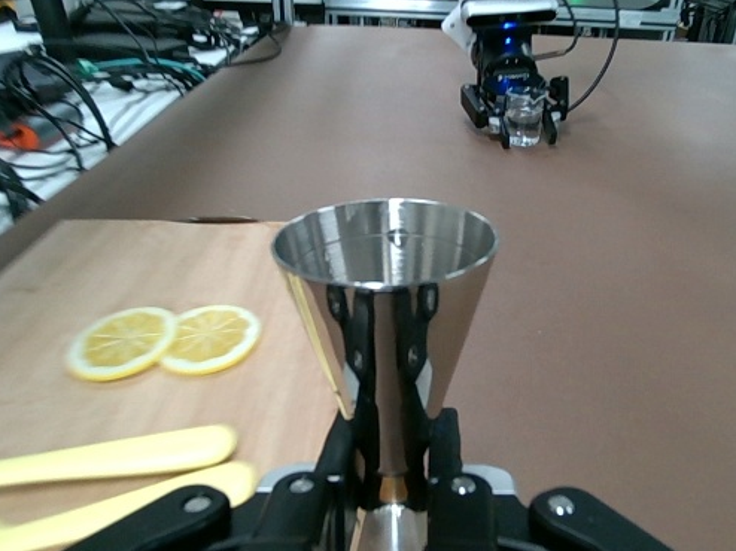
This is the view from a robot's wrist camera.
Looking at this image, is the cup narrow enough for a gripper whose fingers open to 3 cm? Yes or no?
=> no
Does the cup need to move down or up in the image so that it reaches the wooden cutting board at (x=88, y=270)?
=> down
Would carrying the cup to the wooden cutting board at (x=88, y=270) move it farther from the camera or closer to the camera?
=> closer
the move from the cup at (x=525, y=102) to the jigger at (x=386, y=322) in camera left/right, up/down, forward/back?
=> left by 11.5 cm / down by 15.9 cm / back by 55.4 cm
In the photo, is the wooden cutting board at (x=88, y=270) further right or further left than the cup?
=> left
